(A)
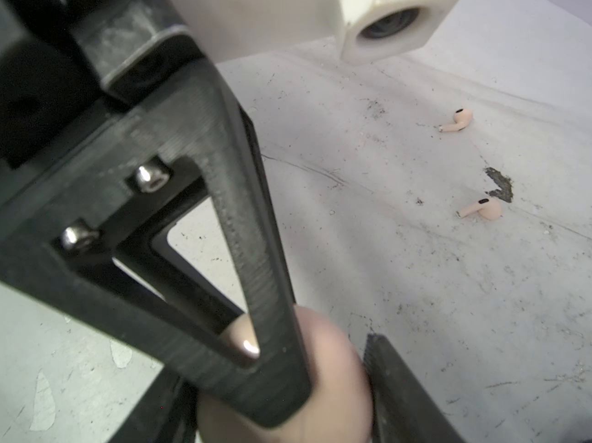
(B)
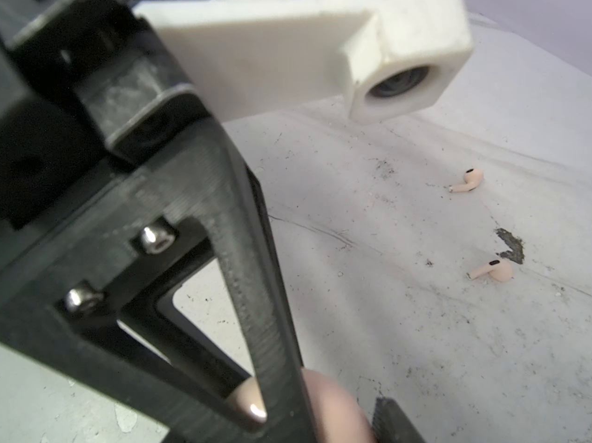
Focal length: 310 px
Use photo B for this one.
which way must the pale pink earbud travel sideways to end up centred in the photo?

left

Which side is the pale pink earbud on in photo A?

right

